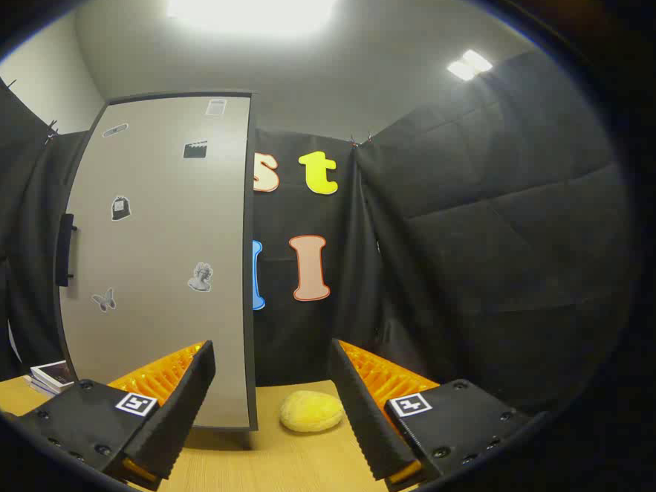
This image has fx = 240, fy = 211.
Does the surface at x=333, y=201 lie farther from the camera than the surface at x=279, y=341? Reply YES or NO.
YES
I need the actual distance from the surface at x=398, y=174 to the surface at x=324, y=152, not the on-screen one. Tell me briefly.
Around 60.0cm, point to point.
What's the as-the-crow-flies distance from the surface at x=70, y=227 to the surface at x=331, y=100? Tell me briefly.
My estimate is 179.7cm.
Estimate depth: the surface at x=70, y=227. Tell me briefly.
That's 22.8cm.
How far away does the surface at x=331, y=100 sit from the point where this was shot? Tell me briefly.
147.1cm from the camera.
